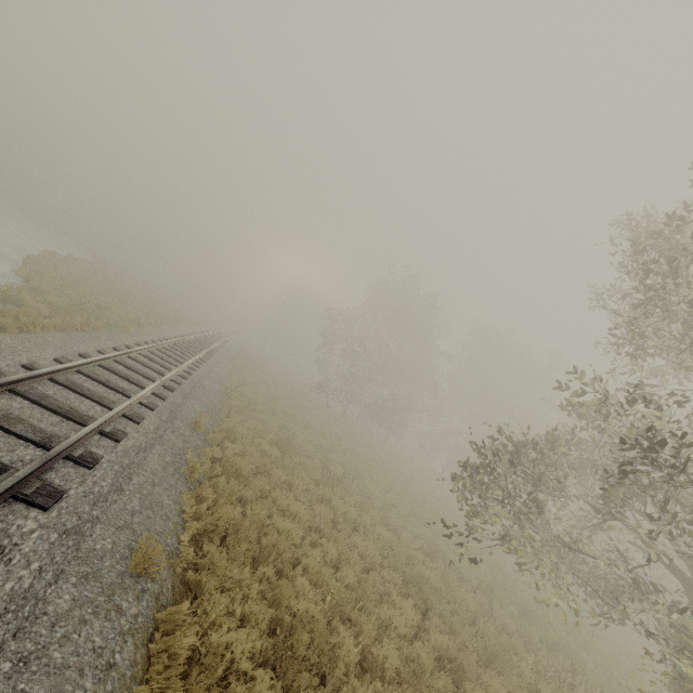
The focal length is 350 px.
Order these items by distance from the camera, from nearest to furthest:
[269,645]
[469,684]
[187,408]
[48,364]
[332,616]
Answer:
[269,645] < [332,616] < [469,684] < [48,364] < [187,408]

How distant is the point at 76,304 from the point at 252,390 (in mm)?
9873

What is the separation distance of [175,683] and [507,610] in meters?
12.4

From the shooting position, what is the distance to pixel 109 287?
27172 mm

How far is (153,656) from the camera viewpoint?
3.81 meters

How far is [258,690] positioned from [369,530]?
7.73m

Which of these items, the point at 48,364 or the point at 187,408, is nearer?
the point at 48,364

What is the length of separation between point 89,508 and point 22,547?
3.63 feet

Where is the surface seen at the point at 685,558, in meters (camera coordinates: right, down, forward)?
(9.19, 5.73, 9.38)

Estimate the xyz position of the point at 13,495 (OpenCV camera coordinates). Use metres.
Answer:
(-3.90, 1.74, 4.06)

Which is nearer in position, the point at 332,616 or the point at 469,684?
the point at 332,616

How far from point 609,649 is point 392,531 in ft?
35.1

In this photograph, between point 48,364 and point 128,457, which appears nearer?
point 128,457

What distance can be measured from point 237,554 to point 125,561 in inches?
93.2

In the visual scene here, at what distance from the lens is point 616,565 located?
27.8 ft

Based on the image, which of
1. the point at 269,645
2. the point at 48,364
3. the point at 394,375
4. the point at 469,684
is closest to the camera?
the point at 269,645

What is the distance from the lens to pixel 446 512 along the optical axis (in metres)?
22.0

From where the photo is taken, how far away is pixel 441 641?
282 inches

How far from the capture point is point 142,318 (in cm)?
2048

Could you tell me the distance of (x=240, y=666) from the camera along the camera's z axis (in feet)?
13.6

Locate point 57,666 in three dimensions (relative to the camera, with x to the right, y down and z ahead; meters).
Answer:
(-2.48, 2.75, 2.98)
